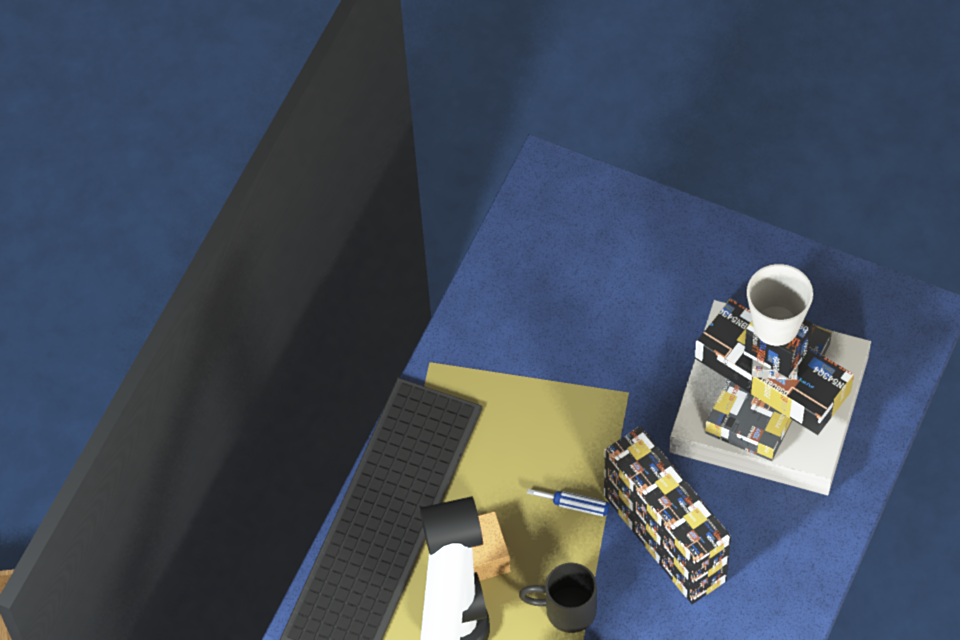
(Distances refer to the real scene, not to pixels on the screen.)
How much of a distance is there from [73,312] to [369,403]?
619mm

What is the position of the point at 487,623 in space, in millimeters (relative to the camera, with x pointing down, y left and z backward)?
(413, -10, -4125)

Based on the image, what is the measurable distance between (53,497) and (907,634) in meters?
1.459

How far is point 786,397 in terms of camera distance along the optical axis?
13.613ft

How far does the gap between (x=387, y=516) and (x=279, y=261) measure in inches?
15.69

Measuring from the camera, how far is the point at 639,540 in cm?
421.4

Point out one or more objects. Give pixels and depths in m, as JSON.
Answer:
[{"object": "keyboard", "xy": [383, 516], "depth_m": 4.227}, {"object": "box", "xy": [784, 395], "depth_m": 4.150}]

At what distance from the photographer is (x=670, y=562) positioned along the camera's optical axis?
13.580 feet

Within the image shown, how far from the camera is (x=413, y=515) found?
13.867 ft

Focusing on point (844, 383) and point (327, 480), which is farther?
point (327, 480)

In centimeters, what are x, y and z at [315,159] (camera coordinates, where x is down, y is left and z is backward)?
(-22.7, 23.3, -429.1)

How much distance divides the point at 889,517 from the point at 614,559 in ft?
3.390

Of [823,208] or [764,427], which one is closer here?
[764,427]

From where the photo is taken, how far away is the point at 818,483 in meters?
4.213

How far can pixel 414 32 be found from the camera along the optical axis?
220.46 inches

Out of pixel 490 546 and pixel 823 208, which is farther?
pixel 823 208

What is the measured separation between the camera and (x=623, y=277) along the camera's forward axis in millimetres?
4413

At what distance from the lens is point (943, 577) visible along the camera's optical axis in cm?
504.9
